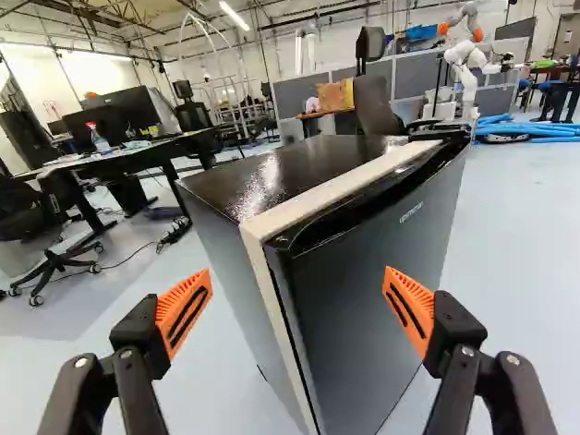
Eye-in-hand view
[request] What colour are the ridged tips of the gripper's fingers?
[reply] Orange
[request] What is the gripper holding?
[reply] The gripper isn't holding anything.
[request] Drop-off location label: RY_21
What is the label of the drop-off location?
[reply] RY_21
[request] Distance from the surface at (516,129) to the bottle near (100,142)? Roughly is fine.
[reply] 4.6 m
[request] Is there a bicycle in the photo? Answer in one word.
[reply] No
